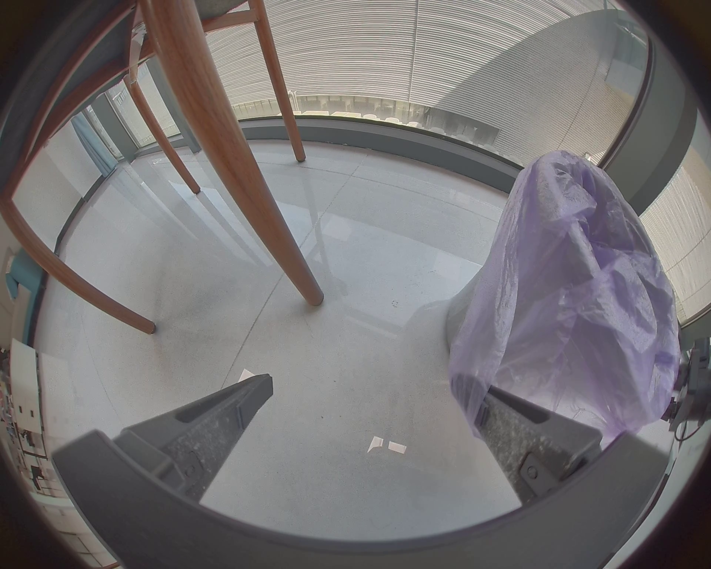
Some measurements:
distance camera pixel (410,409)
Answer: 22.5 cm.
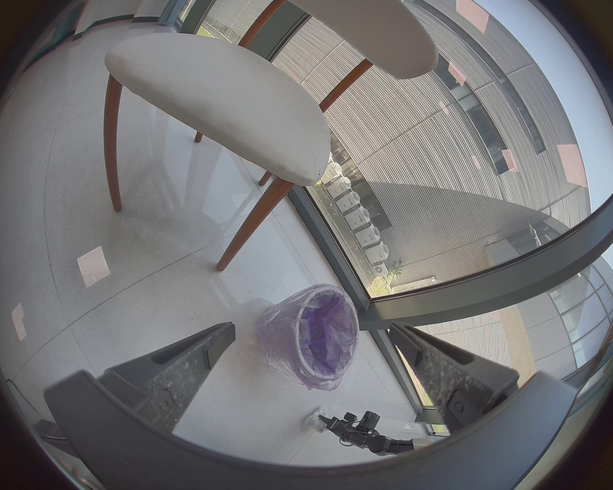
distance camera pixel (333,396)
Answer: 54.6 cm.
